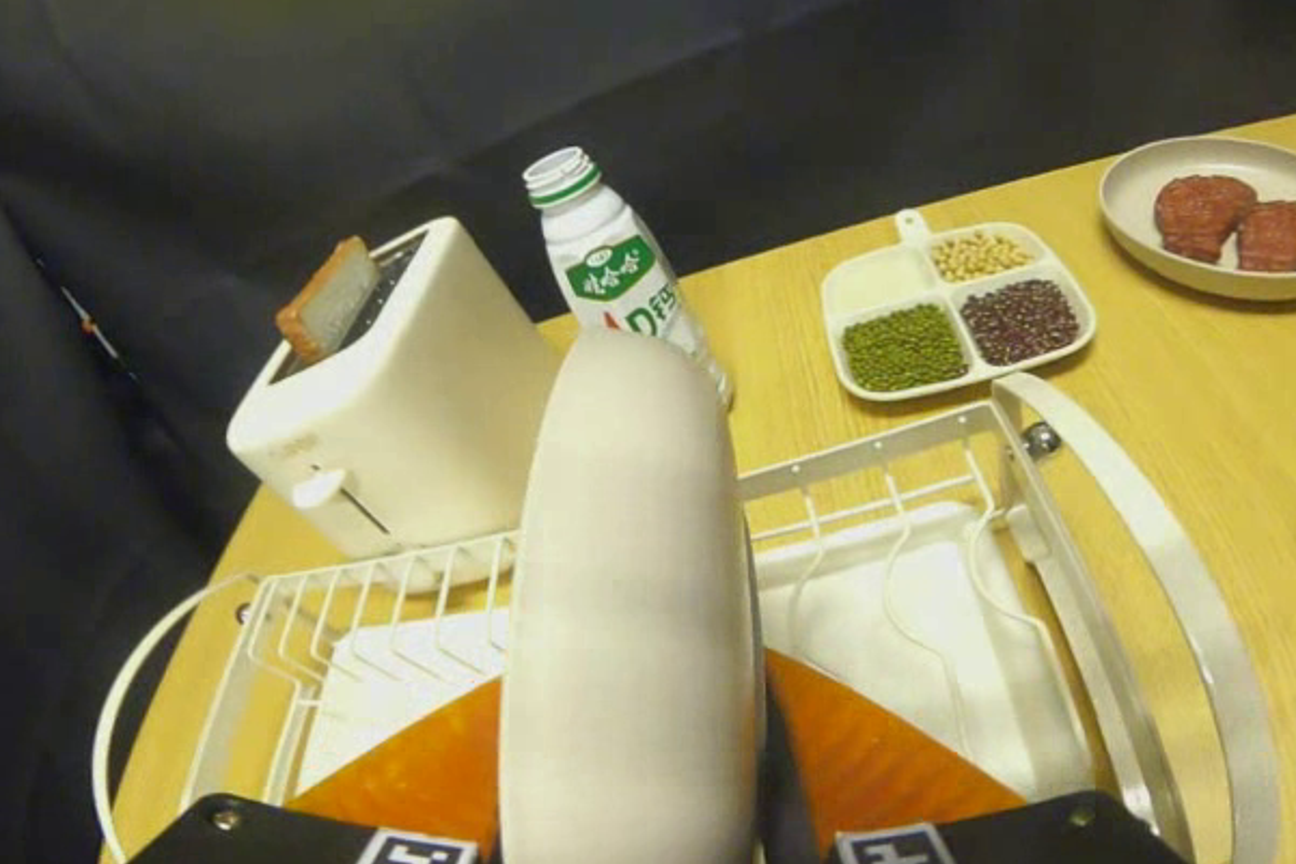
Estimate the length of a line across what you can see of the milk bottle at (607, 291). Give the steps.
Real span ~ 5.7 cm
Endpoints: (570, 310), (667, 261)
Span in the image = sqrt((667 - 570)**2 + (310 - 261)**2) = 109 px
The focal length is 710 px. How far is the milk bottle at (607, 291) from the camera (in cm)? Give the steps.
Depth = focal length * real span / span in the image = 710 * 5.7 / 109 = 37.1 cm
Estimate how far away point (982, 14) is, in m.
0.534
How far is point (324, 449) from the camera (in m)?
0.314
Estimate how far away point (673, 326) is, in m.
0.376
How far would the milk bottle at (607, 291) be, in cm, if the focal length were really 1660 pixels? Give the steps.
Depth = focal length * real span / span in the image = 1660 * 5.7 / 109 = 86.8 cm
